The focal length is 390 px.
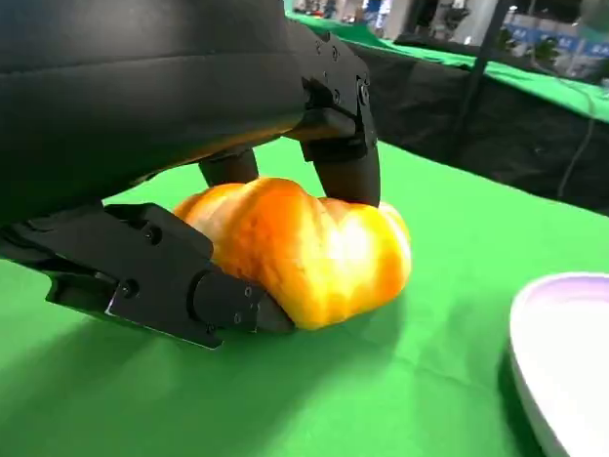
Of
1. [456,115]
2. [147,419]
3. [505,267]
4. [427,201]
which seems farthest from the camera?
[456,115]

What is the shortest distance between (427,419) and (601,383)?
3.39 inches

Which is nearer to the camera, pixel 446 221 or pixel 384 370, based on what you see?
pixel 384 370

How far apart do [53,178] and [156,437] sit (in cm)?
9.1

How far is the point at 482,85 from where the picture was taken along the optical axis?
2.510 ft

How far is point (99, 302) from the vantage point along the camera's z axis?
3.31 inches

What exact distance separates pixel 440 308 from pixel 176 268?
149 millimetres

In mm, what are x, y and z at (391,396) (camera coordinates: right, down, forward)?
(33, 63, 142)

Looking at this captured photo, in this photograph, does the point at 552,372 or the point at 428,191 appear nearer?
the point at 552,372

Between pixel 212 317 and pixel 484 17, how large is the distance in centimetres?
164.4

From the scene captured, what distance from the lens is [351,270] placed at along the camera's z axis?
13.6cm

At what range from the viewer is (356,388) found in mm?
143

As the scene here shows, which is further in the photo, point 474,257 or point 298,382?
point 474,257

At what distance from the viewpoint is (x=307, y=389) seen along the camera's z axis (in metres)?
0.14

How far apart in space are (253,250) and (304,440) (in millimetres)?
63

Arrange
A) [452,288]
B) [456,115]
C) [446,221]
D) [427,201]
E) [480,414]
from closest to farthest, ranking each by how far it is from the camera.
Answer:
[480,414] → [452,288] → [446,221] → [427,201] → [456,115]

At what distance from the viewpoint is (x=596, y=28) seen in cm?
126.2

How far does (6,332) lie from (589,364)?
0.24m

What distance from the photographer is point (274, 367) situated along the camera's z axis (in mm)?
146

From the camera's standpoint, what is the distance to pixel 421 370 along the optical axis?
15.6cm

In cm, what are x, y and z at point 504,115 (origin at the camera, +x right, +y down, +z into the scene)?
(40.7, -23.1, 77.0)

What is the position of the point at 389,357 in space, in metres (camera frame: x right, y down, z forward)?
(0.036, 0.054, 0.160)

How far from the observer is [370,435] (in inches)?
4.97
